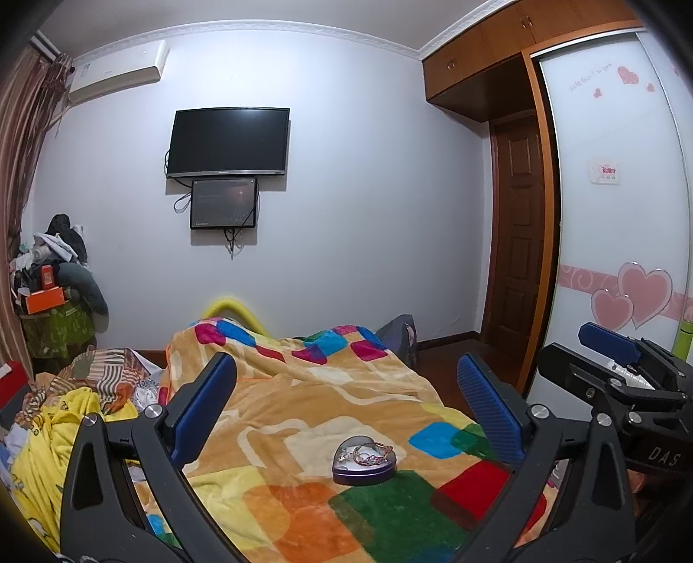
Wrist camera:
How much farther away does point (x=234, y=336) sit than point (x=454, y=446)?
41 centimetres
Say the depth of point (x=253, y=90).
131 centimetres
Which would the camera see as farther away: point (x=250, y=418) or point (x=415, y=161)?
Point (x=415, y=161)
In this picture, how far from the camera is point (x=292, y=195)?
154 centimetres
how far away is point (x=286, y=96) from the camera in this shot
139 centimetres
